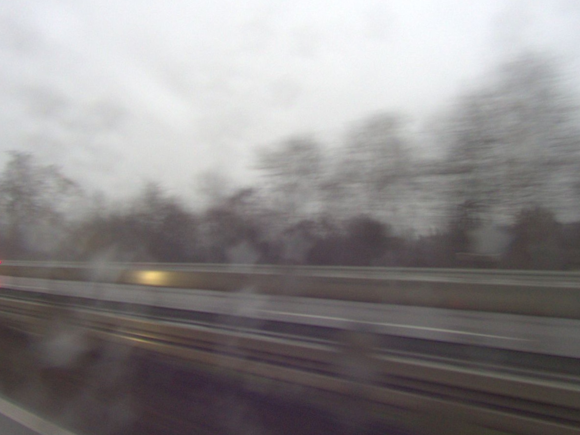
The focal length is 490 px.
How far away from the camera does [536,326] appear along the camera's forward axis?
2.80 metres

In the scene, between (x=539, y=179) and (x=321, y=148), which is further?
(x=321, y=148)

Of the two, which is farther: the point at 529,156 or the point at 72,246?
the point at 72,246

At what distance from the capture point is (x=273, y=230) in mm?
26501

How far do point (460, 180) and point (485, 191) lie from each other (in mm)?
2291

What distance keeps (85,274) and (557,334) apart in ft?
110

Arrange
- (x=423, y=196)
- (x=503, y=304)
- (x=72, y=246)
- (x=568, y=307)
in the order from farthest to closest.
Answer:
(x=72, y=246) > (x=423, y=196) > (x=503, y=304) > (x=568, y=307)

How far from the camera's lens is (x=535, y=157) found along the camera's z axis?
2303 centimetres

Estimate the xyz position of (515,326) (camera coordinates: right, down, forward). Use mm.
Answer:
(1328, 627, 2885)

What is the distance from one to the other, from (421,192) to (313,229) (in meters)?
6.20

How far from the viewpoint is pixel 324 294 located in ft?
12.3

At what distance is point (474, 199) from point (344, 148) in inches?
285

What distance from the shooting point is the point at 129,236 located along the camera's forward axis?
3503 cm

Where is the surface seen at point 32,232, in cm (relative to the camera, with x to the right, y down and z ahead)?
(-2502, 143, 4646)

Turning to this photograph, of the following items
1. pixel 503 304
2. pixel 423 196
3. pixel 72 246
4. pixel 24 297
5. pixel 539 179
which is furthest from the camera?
pixel 72 246

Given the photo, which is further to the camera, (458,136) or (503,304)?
(458,136)

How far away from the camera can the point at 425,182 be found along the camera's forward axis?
2145 centimetres

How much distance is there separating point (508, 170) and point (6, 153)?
47.5 meters

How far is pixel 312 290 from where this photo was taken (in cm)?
385

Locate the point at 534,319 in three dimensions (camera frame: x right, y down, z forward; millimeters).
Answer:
(1412, 576, 2833)

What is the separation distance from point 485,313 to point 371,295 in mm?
803

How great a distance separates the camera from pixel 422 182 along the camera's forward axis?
21.5 meters

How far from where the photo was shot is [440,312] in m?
3.37
